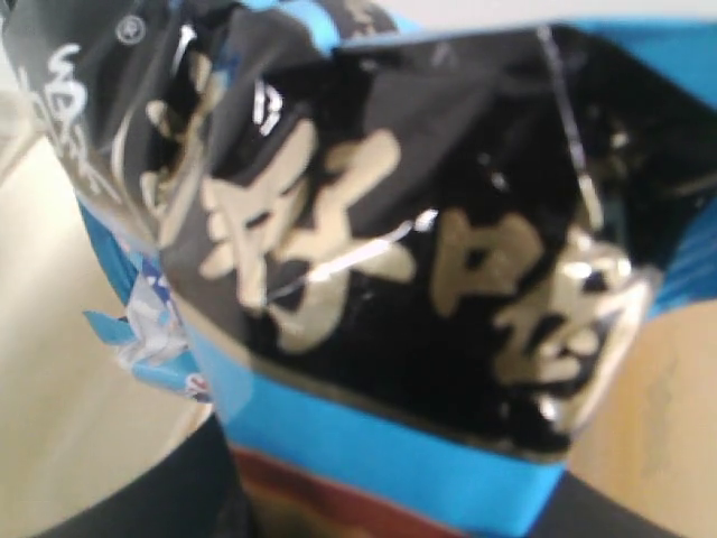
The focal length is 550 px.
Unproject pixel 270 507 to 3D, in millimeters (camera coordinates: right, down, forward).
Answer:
(-10, 30, 63)

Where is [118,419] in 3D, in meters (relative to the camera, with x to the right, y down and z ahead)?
(-0.159, 0.116, 0.372)

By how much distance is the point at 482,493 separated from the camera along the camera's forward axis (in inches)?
2.30

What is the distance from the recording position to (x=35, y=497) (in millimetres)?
352

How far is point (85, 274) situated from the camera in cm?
36.6

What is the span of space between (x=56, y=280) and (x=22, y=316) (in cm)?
2.8

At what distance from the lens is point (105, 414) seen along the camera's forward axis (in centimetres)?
37.6

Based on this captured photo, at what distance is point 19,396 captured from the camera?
0.340 m

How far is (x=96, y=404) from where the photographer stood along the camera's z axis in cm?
38.0

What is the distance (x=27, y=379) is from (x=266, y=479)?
0.342m

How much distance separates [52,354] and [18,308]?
0.042 metres

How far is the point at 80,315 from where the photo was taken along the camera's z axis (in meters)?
0.369

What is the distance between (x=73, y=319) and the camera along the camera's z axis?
36.4 cm

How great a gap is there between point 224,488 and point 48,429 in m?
0.362

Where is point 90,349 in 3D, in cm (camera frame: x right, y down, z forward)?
(-18.2, 7.1, 38.1)

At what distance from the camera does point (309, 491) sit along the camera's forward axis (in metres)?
0.062
